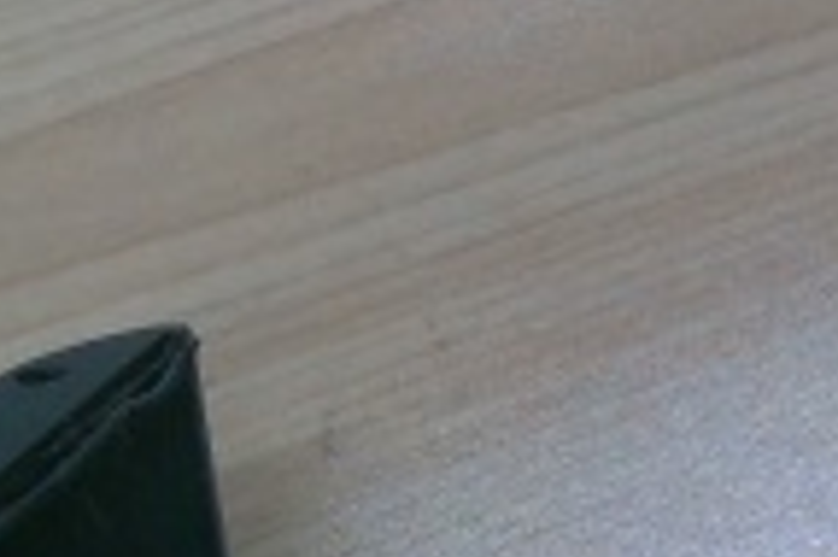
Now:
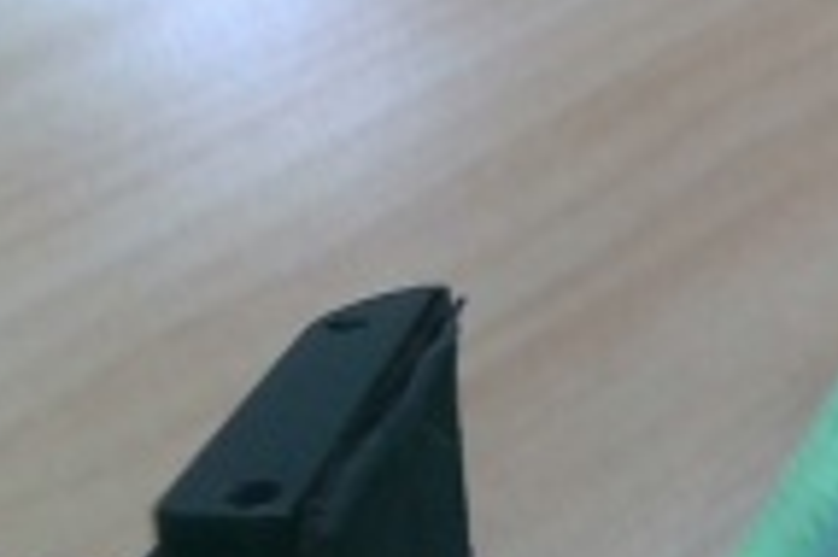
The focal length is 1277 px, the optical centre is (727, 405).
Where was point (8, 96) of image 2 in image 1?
out of view
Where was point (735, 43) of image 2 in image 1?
out of view
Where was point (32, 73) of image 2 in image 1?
out of view
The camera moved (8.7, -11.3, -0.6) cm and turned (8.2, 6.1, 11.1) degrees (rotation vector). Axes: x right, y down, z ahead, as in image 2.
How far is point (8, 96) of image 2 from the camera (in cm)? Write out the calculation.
In image 1: out of view, so can't triangulate
Depth: about 22.5 cm
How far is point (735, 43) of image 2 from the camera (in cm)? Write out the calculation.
In image 1: out of view, so can't triangulate
Depth: about 23.7 cm
